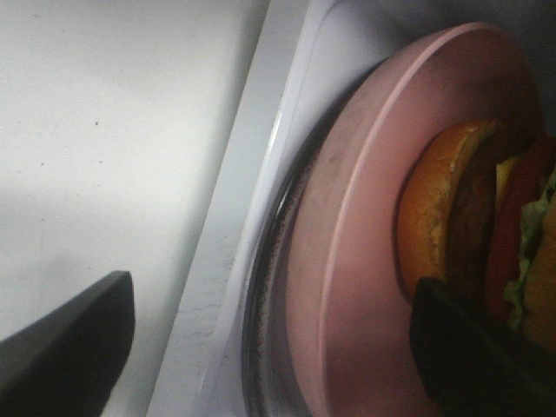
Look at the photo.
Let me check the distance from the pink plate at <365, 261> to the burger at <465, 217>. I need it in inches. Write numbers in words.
Two inches.
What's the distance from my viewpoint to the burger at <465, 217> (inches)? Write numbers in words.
Seven inches.
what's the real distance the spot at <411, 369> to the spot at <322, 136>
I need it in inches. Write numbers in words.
Five inches.
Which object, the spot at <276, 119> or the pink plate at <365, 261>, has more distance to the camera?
The pink plate at <365, 261>.
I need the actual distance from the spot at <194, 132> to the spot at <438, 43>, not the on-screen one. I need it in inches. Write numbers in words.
Four inches.
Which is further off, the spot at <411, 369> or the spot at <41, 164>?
The spot at <411, 369>.
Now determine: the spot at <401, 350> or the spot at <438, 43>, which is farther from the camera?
The spot at <401, 350>.
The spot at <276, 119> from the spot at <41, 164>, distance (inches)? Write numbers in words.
Three inches.
